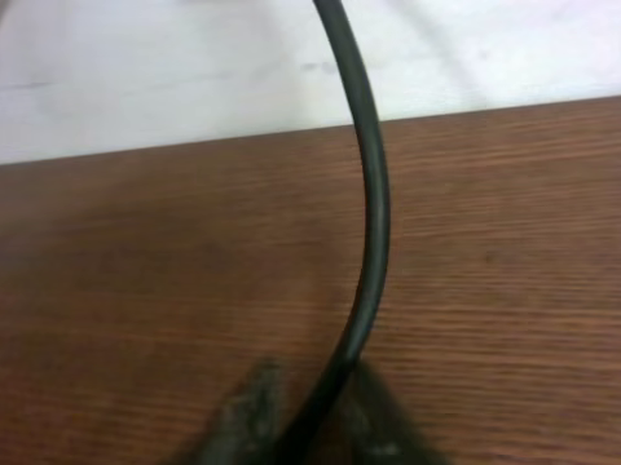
point 201,406-to-point 140,215 depth gap: 6.0 centimetres.
point 132,178 distance to camera: 19.4 centimetres.
distance camera to point 48,333: 14.7 centimetres.
d(point 48,333, point 201,406): 7.0 centimetres.
point 326,155 camera depth: 17.0 centimetres.
estimated depth of point 87,243: 17.3 centimetres.
point 221,331 depth from viewpoint: 12.9 centimetres.
